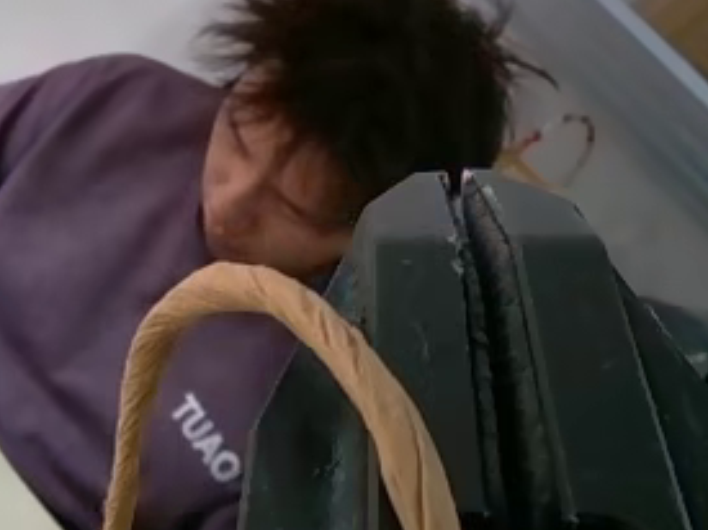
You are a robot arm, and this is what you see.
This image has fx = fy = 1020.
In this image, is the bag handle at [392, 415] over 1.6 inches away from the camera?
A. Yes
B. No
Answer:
A.
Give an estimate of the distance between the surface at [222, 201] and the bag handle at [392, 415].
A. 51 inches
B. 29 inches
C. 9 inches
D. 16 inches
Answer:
B.
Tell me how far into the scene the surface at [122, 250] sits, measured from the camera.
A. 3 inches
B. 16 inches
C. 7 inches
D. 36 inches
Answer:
D.
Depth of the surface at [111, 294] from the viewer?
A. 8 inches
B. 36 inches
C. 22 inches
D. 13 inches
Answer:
B.
